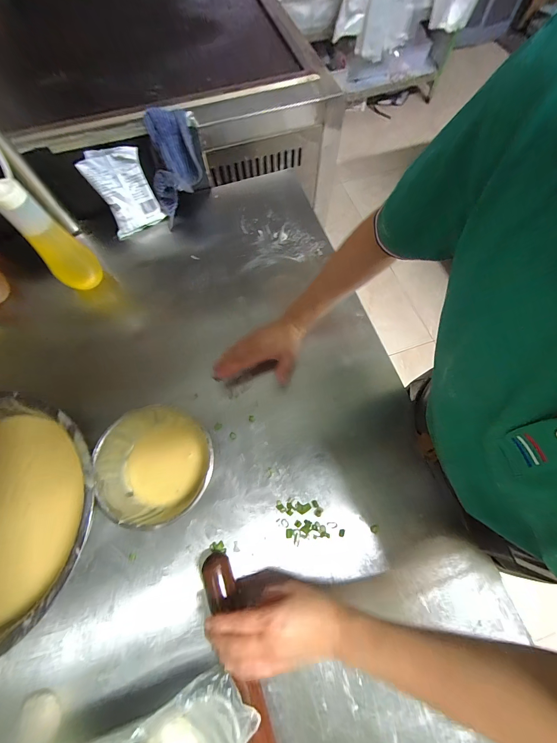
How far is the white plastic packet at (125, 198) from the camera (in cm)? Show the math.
Edge pixels: (92, 149), (131, 235)
True span ≈ 19.4 cm
Apparent span = √((131 − 92)² + (235 − 149)²) = 94 px
Focal length ≈ 290 px
Distance = focal length × true span / apparent span = 290 × 19.4 / 94 = 59.9 cm
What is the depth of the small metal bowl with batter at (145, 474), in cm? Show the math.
Edge pixels: (154, 405), (154, 527)
True span ≈ 18.5 cm
Apparent span = 527 − 405 = 122 px
Distance = focal length × true span / apparent span = 290 × 18.5 / 122 = 44.0 cm
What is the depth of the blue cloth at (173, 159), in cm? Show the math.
Edge pixels: (157, 107), (172, 225)
True span ≈ 24.1 cm
Apparent span = √((172 − 157)² + (225 − 107)²) = 119 px
Distance = focal length × true span / apparent span = 290 × 24.1 / 119 = 58.7 cm
